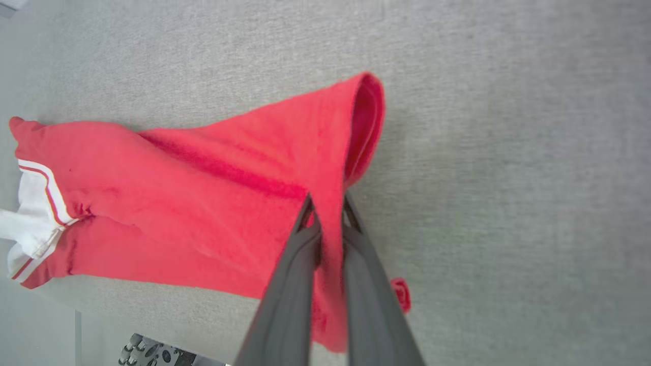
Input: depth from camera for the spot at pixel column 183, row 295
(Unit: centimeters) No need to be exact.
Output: 21 centimeters
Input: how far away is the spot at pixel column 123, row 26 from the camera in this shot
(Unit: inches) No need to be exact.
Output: 9 inches
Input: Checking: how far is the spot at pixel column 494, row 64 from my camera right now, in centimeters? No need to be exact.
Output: 13 centimeters
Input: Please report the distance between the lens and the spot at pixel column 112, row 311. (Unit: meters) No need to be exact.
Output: 0.25 meters
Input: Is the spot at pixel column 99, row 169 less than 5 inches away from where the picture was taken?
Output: no
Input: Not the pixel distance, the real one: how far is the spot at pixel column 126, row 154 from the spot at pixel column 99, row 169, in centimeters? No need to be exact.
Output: 5 centimeters
